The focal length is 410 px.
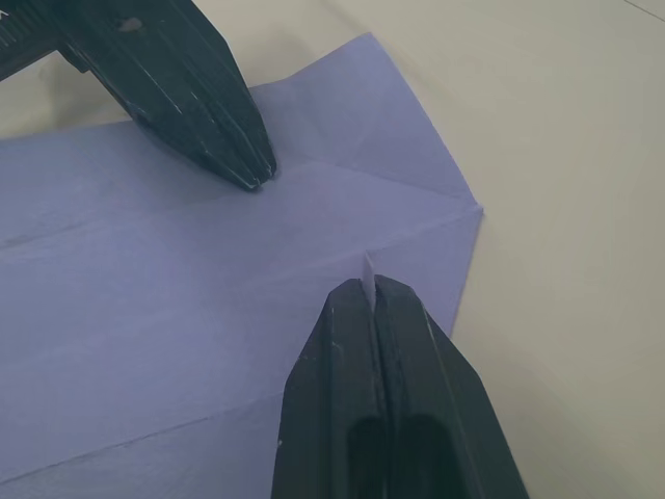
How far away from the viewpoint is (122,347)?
9.1 cm

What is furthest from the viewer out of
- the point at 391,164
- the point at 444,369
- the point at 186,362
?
the point at 391,164

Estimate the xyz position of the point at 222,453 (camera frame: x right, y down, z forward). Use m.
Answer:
(-0.022, 0.041, 0.080)

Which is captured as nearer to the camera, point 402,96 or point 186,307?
point 186,307

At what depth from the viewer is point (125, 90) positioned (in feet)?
0.35

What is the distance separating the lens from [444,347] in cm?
6.9

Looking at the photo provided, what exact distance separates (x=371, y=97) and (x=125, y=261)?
9.5 centimetres

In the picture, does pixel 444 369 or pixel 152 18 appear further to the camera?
pixel 152 18

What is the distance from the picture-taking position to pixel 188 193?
11.8 cm

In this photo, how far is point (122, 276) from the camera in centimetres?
10.1

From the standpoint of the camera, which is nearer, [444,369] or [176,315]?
[444,369]

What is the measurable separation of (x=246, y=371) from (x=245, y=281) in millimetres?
22

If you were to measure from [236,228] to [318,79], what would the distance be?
0.07m

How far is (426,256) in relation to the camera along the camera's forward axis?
0.11 metres

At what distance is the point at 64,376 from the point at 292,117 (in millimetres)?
98

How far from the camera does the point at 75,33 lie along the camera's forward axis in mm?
104

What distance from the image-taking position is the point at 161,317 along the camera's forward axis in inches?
3.72

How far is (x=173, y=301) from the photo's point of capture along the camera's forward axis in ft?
0.32

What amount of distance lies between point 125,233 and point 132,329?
0.03 meters

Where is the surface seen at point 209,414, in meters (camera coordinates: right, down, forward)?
(-0.026, 0.035, 0.083)

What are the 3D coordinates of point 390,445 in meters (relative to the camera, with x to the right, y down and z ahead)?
(0.008, 0.029, 0.059)

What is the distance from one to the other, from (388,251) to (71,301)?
0.260ft

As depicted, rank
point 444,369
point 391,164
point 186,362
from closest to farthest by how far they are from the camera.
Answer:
point 444,369, point 186,362, point 391,164
